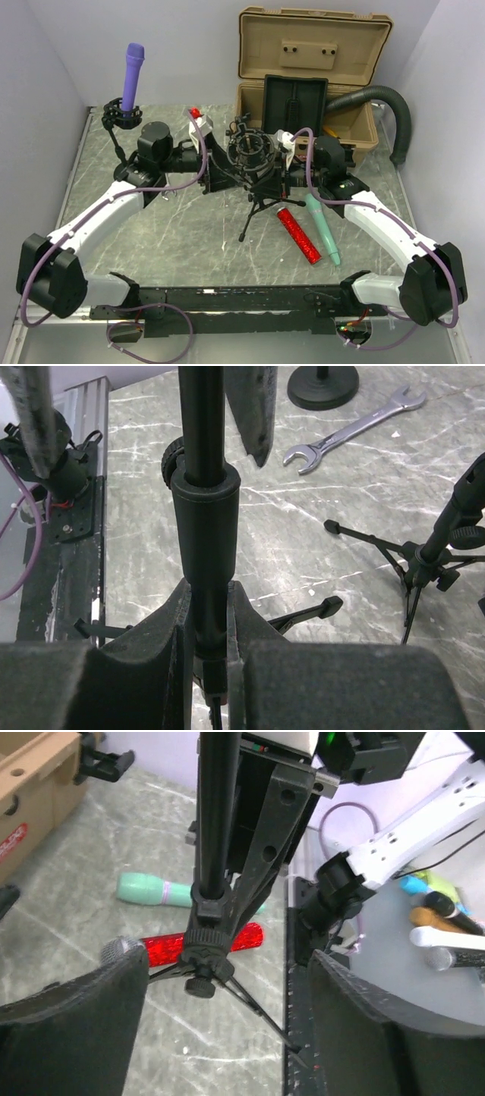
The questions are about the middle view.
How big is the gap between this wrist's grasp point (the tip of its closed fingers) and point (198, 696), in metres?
0.244

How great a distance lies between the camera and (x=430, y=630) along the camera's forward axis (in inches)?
13.30

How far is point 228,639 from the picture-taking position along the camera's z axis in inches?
3.19

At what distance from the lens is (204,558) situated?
99 mm

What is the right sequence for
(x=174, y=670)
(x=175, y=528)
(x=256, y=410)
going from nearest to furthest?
(x=174, y=670), (x=256, y=410), (x=175, y=528)

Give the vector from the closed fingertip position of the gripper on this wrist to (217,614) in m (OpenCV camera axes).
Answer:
(0.004, 0.006, -0.031)

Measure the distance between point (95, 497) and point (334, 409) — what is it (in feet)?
1.290

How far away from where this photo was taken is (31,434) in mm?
93

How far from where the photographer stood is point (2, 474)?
57.9 centimetres

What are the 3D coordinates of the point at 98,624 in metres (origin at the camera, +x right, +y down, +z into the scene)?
(-0.182, 0.096, 0.405)

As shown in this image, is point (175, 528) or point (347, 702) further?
point (175, 528)

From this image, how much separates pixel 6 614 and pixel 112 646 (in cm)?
47.0

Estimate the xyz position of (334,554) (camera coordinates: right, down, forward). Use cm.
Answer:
(10.8, 0.7, 39.4)

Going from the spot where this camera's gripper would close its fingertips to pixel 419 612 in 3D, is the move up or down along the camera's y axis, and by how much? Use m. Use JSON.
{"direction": "down", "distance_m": 0.048}

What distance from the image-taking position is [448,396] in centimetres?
47.7

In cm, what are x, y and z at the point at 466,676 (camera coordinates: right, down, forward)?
(20.8, 11.9, 31.4)

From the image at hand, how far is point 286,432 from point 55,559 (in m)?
0.391

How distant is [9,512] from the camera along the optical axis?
1.722 ft

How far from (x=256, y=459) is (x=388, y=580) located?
0.968 ft

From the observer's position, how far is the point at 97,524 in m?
0.479

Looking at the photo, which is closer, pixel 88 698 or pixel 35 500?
pixel 88 698

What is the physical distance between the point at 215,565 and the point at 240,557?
31.3cm

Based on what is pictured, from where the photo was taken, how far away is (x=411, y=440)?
452 mm

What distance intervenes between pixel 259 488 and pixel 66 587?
29.7 centimetres

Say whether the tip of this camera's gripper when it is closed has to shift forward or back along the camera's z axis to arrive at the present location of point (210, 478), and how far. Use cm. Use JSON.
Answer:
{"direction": "back", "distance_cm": 6.5}

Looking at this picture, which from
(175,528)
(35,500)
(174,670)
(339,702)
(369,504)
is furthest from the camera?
(35,500)
